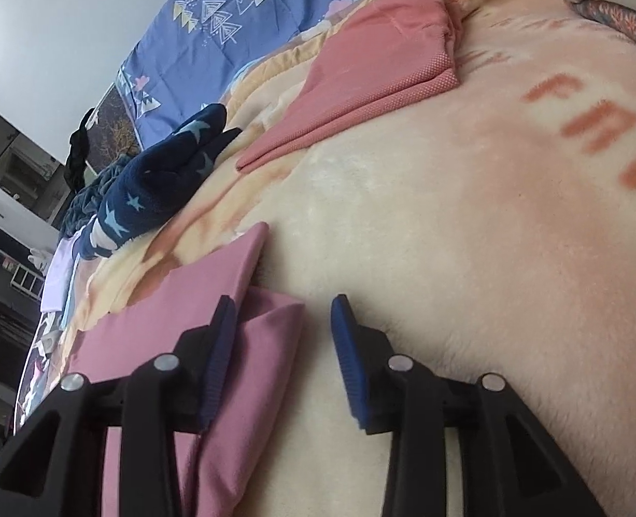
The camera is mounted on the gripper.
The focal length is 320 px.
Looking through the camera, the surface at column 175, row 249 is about 270 mm away.
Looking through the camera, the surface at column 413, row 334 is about 97 mm away.
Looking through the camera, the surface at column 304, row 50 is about 425 mm away.
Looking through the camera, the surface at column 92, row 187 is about 1084 mm away.
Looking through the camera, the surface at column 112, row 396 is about 65 mm away.
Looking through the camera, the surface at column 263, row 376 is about 116 mm away.
